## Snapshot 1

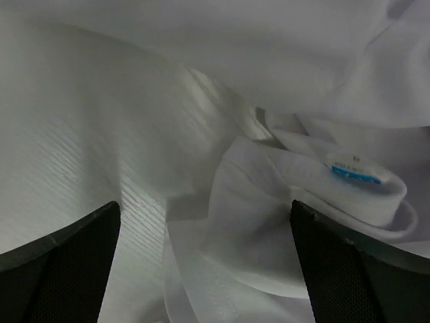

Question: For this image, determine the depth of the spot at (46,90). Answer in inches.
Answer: 5.0

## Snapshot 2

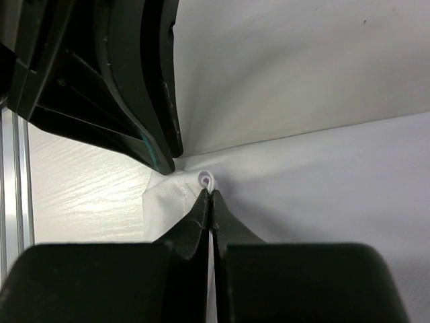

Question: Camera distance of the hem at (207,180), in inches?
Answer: 6.1

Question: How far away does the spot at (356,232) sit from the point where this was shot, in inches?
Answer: 4.9

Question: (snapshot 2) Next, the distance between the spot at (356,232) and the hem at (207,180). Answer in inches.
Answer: 3.2

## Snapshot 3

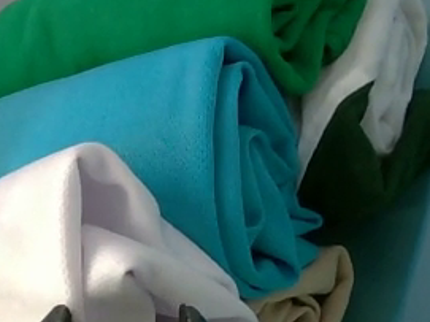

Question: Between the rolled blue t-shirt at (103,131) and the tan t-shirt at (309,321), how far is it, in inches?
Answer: 3.7

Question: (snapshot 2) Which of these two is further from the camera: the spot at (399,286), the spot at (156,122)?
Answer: spot at (156,122)

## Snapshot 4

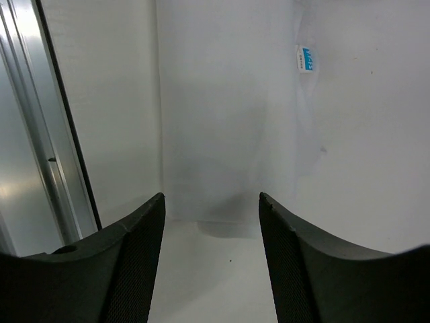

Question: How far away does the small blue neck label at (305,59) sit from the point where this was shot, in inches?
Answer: 9.3

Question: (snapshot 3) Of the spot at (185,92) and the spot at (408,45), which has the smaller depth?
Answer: spot at (185,92)

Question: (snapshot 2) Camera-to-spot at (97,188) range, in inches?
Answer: 8.1

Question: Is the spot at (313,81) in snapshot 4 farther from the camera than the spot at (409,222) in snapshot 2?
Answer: Yep

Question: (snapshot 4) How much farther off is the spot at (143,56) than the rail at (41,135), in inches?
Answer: 1.0

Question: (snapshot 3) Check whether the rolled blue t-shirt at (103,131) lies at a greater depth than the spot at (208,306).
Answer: Yep

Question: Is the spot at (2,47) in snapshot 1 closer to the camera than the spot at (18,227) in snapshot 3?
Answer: Yep

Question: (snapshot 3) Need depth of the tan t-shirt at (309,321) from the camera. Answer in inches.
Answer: 8.1

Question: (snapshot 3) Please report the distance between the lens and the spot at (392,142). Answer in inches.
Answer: 8.5

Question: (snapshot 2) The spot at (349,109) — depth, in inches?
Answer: 5.2

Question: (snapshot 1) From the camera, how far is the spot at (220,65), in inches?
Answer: 5.3

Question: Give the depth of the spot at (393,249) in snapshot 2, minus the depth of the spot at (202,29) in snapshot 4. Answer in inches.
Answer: -2.2

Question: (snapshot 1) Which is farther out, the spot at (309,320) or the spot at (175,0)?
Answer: spot at (309,320)

